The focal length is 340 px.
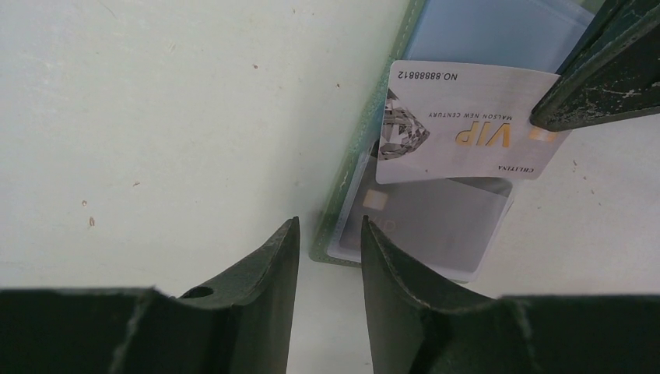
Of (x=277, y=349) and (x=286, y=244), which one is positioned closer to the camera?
(x=277, y=349)

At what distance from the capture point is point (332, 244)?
0.156 m

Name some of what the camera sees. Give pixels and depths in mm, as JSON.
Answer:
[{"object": "silvery credit card", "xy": [459, 125], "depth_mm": 143}]

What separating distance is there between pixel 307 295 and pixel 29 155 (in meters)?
0.134

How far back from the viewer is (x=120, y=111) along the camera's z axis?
12.0 centimetres

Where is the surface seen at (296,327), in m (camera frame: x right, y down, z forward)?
(-0.021, 0.081, 0.192)

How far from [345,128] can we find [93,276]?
0.419ft

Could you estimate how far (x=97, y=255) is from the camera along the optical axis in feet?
0.464

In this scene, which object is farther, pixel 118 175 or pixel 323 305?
pixel 323 305

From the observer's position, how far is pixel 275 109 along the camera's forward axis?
134mm

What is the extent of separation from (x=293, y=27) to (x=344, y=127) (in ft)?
0.144

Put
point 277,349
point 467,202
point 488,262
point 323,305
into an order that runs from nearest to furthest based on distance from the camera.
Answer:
1. point 277,349
2. point 467,202
3. point 323,305
4. point 488,262

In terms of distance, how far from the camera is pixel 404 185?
0.152 meters

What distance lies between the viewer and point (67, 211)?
0.427 feet

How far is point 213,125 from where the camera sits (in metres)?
0.131

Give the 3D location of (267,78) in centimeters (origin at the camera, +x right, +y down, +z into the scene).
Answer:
(-2.5, -4.2, 12.8)

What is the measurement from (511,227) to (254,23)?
0.179 m

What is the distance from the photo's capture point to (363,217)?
0.489 ft
